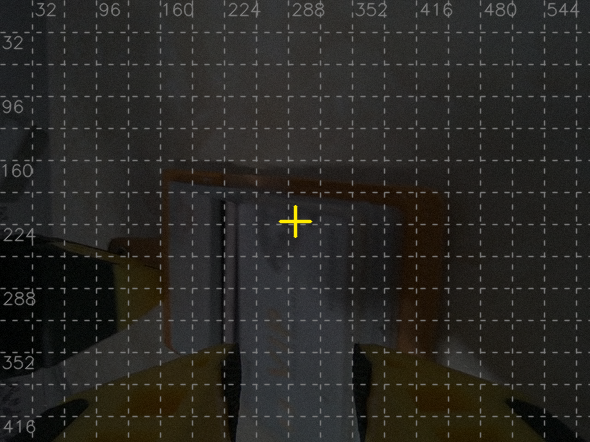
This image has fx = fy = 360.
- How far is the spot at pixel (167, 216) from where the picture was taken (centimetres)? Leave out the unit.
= 19.3
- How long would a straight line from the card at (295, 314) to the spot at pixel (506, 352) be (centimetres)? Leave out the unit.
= 6.1
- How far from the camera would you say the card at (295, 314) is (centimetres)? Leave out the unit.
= 12.0
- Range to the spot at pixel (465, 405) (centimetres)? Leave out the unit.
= 6.6
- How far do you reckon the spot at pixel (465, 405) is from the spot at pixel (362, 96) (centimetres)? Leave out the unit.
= 8.8
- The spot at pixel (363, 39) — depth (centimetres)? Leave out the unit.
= 11.1
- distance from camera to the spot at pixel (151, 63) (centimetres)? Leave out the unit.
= 21.7
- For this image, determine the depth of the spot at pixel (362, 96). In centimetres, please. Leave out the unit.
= 11.3
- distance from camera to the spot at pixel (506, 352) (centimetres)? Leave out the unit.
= 8.9
